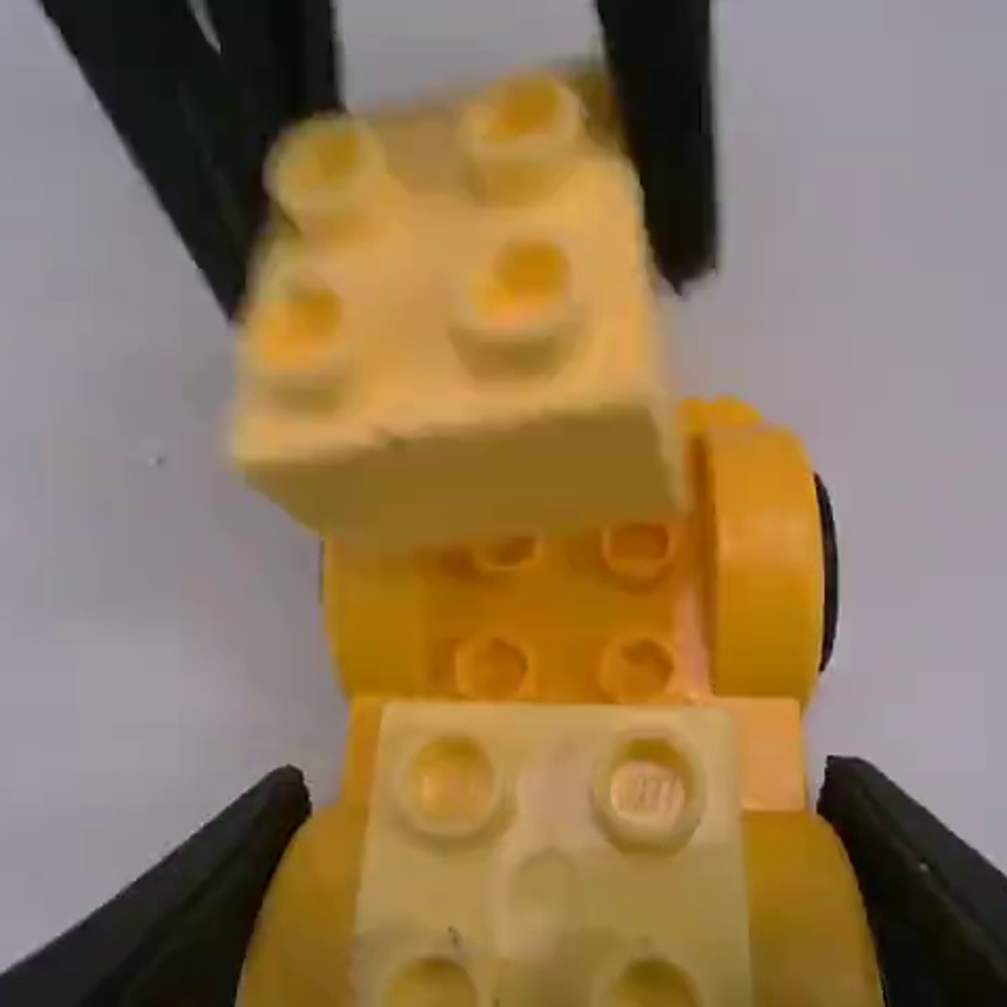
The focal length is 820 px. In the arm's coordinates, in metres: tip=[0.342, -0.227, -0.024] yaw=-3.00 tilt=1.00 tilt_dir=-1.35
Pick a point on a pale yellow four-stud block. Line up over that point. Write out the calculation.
Pale yellow four-stud block: at (548, 861)
Spot straight below the gripper: (569, 808)
Gap right in the picture ≈ 0.001 m
Gap up in the picture ≈ -0.008 m
Picture right, in the arm's axes = (cos(yaw), sin(yaw)) = (cos(-3.00), sin(-3.00)) = (-0.990, -0.141)
Picture up, in the arm's axes = (-sin(yaw), cos(yaw)) = (0.141, -0.990)
Move = gap right × picture right + gap up × picture up = 0.001 × (-0.990, -0.141) + (-0.008) × (0.141, -0.990) = (-0.002, 0.008) m
New position = tip + move = (0.342, -0.227) + (-0.002, 0.008) = (0.340, -0.219) m
Length of the move = √((-0.002)² + 0.008²) = 0.008 m
Lined up before moving (within 0.02 m)? 0.008 < 0.02, so yes
